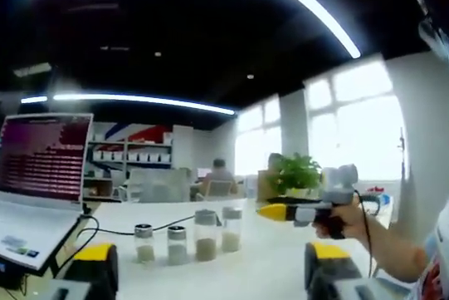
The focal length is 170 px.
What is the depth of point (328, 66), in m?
2.006
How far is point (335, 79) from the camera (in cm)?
199.2
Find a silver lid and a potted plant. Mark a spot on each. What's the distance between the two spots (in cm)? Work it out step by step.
Silver lid: at (204, 217), depth ≈ 40.2 cm
Potted plant: at (296, 178), depth ≈ 104.2 cm
Gap across the image ≈ 57.4 cm
Depth gap = 104.2 − 40.2 = 64.0 cm
Distance = √(gap across the image² + depth gap²) = √(57.4² + 64.0²) = 86.0 cm
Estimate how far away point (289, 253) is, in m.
0.411
